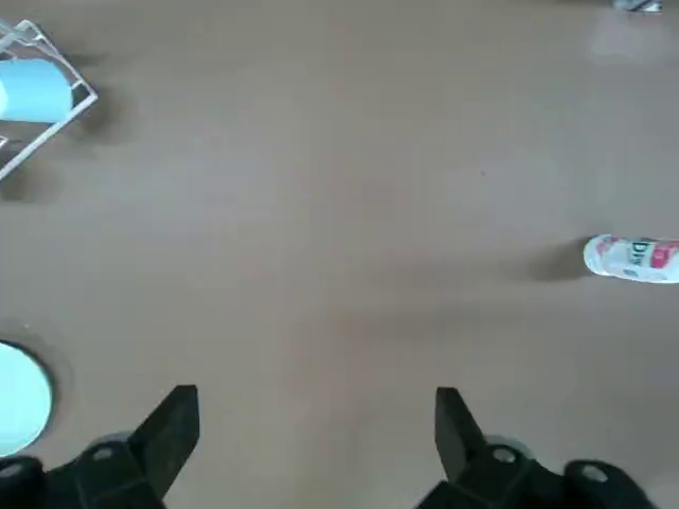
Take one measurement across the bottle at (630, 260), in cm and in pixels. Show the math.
True size ≈ 5.9 cm
Edges: (629, 279), (632, 239)
Apparent size = √((632 - 629)² + (279 - 239)²) = 40 px
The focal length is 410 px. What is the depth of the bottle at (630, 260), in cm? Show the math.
Depth = focal length × true size / apparent size = 410 × 5.9 / 40 = 60.5 cm
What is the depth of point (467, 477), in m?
0.091
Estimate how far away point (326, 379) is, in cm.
67.3
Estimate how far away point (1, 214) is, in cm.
61.8
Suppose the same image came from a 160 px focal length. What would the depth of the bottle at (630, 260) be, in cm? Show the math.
Depth = focal length × true size / apparent size = 160 × 5.9 / 40 = 23.6 cm
